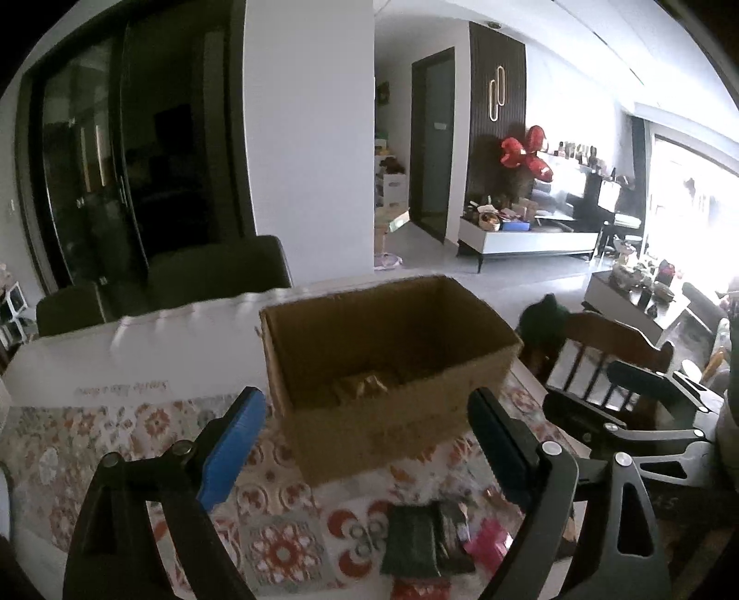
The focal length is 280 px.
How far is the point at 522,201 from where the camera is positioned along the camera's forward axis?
7.326 ft

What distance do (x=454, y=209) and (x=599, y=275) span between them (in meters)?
1.48

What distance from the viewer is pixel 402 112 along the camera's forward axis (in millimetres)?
2981

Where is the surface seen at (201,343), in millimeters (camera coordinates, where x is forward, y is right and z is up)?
(477, -315, -56)

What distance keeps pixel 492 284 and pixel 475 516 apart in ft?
7.23

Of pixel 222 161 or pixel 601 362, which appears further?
pixel 222 161

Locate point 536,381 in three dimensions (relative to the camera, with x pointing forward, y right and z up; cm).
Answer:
(39.1, 27.5, -10.8)

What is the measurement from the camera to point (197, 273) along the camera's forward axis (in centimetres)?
59.3

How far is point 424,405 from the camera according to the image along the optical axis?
0.23m

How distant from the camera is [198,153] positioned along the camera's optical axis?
1.11m

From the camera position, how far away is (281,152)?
3.563ft

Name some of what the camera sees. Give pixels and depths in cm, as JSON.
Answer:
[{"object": "box", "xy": [393, 369], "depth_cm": 39.7}, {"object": "biscuit pack", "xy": [365, 385], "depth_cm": 36.0}]

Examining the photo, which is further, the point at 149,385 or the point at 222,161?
the point at 222,161

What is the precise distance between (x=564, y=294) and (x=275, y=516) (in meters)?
2.66

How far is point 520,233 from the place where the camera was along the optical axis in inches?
85.16

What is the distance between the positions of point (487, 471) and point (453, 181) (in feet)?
8.68

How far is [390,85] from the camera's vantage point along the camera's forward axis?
301.5cm

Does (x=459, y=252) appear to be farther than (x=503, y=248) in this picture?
Yes
